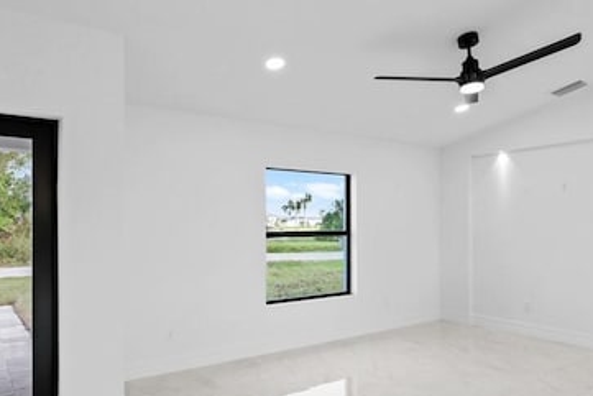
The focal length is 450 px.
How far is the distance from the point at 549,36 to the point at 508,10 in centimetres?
69

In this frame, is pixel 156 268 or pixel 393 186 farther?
pixel 393 186

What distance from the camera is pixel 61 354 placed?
8.84ft

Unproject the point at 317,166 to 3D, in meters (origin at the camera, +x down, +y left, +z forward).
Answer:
(-0.35, -0.23, 5.31)

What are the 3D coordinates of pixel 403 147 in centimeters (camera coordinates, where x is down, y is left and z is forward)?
(-67, -143, 623)

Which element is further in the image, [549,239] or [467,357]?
[549,239]

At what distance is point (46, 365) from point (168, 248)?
5.32ft

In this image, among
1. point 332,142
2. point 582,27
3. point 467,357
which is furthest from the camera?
point 332,142

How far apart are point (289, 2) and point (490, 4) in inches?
55.2

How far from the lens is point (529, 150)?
5744mm

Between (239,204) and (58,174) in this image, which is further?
(239,204)

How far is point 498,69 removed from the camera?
3.33 meters

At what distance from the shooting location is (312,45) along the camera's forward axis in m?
3.57

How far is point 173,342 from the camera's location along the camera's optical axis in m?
4.14

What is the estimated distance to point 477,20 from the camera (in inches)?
136

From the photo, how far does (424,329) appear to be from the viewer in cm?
590

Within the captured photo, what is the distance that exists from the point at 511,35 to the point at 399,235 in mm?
2993

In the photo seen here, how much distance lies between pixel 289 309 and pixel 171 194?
1849mm

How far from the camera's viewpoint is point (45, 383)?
8.88 ft

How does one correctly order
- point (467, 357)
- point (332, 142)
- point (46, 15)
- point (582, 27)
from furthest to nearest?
1. point (332, 142)
2. point (467, 357)
3. point (582, 27)
4. point (46, 15)

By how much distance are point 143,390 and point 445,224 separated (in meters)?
4.69

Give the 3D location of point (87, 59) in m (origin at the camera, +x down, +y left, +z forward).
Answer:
(-0.89, 1.37, 2.94)

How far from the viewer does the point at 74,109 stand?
2856mm
